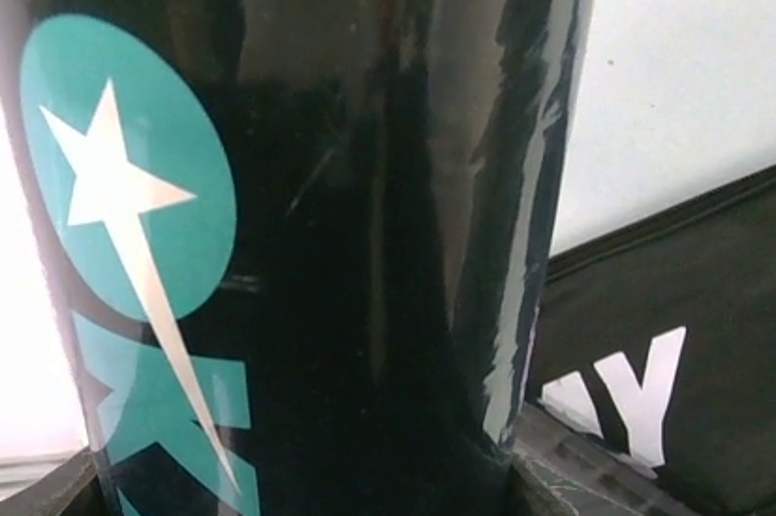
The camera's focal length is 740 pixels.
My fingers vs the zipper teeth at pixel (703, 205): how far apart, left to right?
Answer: right 0.147 m
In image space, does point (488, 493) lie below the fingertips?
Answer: yes
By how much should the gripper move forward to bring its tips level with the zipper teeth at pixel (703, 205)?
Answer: 0.137 m
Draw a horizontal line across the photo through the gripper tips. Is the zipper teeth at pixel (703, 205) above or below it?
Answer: above
